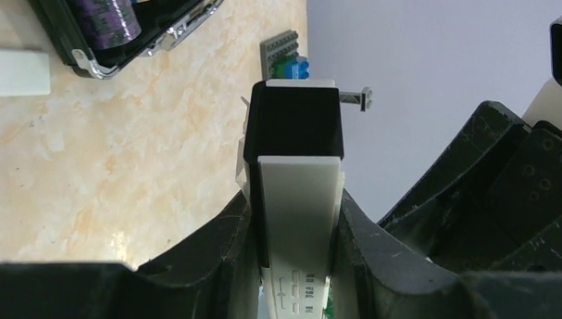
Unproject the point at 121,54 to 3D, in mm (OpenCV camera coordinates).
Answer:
(-110, -73, 278)

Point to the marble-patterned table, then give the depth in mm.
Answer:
(81, 171), 309 mm

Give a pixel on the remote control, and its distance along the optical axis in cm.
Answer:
(295,198), 10.0 cm

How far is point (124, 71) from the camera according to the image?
1.103 feet

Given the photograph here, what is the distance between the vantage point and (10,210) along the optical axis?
26.2cm

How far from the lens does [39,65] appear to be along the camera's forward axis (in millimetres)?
264

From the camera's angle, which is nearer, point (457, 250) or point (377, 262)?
point (377, 262)

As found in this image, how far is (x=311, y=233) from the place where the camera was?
0.111 metres

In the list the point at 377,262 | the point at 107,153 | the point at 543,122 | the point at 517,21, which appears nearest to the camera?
the point at 377,262

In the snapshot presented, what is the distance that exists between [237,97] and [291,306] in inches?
16.17

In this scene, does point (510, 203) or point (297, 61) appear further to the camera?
point (297, 61)

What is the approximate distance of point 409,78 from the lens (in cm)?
78.1

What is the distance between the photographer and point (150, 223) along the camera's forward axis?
0.394 m

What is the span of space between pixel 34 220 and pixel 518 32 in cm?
75.6

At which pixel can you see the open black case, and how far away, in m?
(48, 13), 0.244 m

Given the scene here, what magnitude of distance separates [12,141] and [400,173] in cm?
75.4

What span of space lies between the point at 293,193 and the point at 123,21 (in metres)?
0.222

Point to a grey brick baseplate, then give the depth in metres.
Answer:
(280,44), 0.604 metres

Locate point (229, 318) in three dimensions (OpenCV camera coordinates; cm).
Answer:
(-0.9, 2.6, 6.8)

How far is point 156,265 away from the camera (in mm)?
76

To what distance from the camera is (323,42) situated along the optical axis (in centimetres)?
81.7
